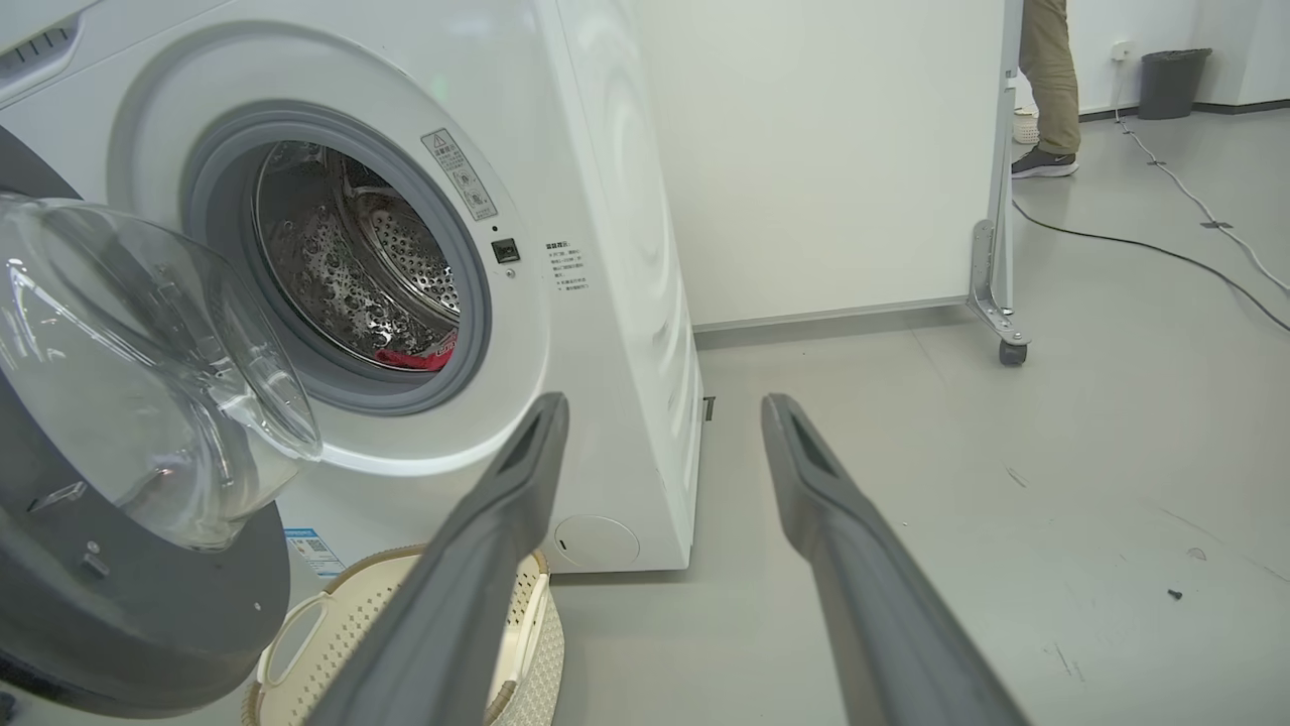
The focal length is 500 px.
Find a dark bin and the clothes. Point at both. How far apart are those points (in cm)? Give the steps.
Dark bin: pixel (1170, 80), depth ≈ 194.8 cm
Clothes: pixel (417, 356), depth ≈ 63.2 cm
Gap in the image plane ≈ 281.0 cm
Depth gap = 194.8 − 63.2 = 131.6 cm
Distance = √(gap in the image plane² + depth gap²) = √(281.0² + 131.6²) = 310.3 cm
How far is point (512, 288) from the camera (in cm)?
47.3
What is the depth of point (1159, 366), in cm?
81.1
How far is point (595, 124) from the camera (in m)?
0.427
